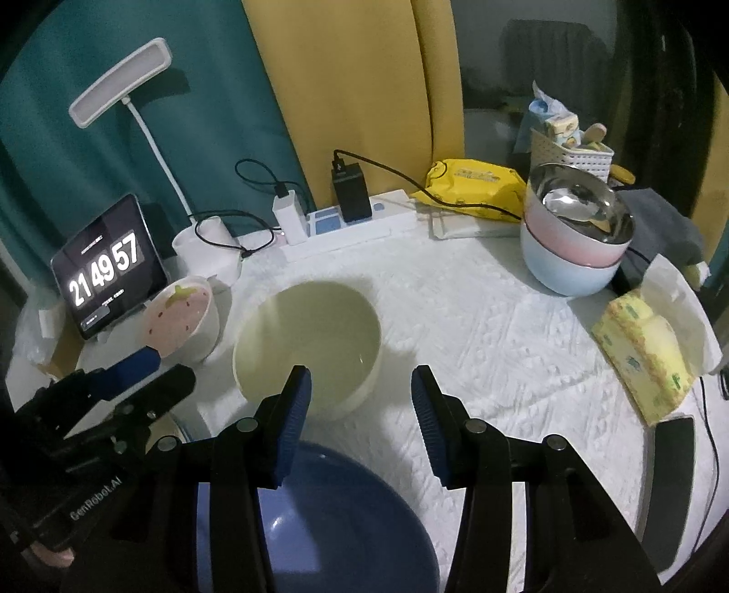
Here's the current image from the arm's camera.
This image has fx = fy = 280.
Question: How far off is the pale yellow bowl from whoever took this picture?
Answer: About 0.264 m.

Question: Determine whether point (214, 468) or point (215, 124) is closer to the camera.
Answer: Point (214, 468) is closer to the camera.

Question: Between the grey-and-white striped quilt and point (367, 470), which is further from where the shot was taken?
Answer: I don't see a grey-and-white striped quilt.

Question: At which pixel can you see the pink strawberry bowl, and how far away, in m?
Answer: (182, 319), 0.320 m

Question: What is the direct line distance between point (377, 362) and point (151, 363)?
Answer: They're about 0.159 m apart.

